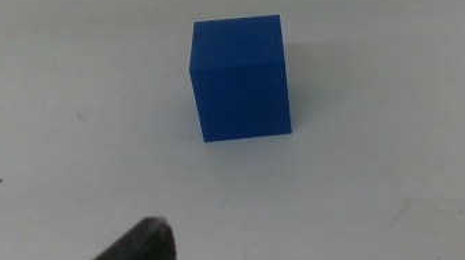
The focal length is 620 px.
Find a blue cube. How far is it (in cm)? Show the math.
Location: (237, 55)
Edge pixels: (232, 19), (244, 137)
Size in the image = √((244 − 232)² + (137 − 19)²) = 119 px
Actual size ≈ 6.8 cm
Distance = focal length × actual size ÷ size in the image = 620 × 6.8 ÷ 119 = 35.4 cm
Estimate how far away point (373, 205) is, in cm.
30.8
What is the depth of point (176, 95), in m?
0.395
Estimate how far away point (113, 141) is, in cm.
36.0
